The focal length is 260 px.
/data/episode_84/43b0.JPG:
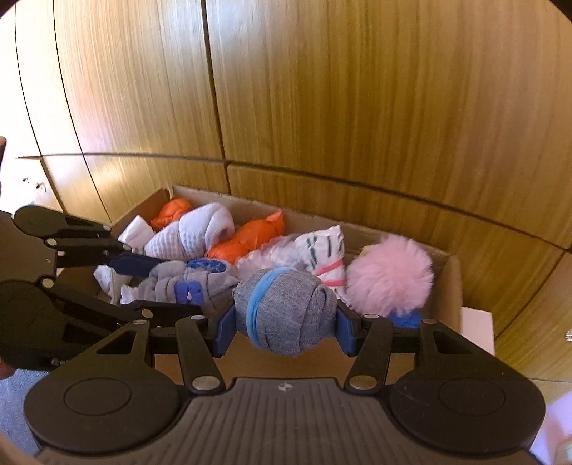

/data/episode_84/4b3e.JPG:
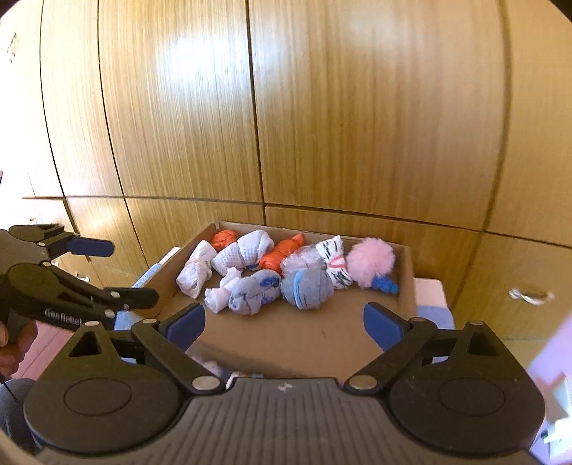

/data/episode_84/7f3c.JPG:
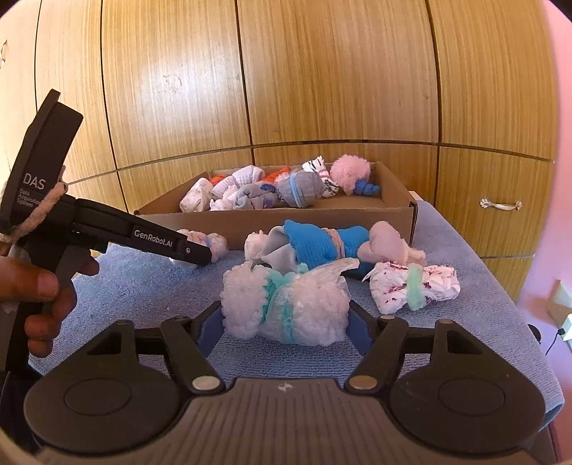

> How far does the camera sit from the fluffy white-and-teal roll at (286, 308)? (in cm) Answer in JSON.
{"value_cm": 11.0}
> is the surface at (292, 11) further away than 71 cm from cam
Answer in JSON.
{"value": false}
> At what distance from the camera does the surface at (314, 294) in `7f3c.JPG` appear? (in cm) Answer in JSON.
{"value_cm": 10.9}
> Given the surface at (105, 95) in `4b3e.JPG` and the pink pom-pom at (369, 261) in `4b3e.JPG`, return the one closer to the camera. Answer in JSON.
{"value": "pink pom-pom at (369, 261) in `4b3e.JPG`"}
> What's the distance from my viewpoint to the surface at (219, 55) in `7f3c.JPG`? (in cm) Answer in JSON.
{"value_cm": 36.0}
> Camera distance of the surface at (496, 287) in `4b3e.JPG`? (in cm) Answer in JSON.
{"value_cm": 32.1}
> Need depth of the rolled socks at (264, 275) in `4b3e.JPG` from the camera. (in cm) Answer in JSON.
{"value_cm": 30.2}
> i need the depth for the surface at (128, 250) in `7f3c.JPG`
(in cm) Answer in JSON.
{"value_cm": 28.9}
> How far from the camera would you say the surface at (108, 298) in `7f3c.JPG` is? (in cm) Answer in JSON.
{"value_cm": 20.1}
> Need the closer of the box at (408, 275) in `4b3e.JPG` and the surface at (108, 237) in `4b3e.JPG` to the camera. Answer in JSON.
{"value": "box at (408, 275) in `4b3e.JPG`"}
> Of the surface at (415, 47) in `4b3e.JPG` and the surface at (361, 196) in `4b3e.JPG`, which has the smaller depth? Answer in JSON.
{"value": "surface at (415, 47) in `4b3e.JPG`"}
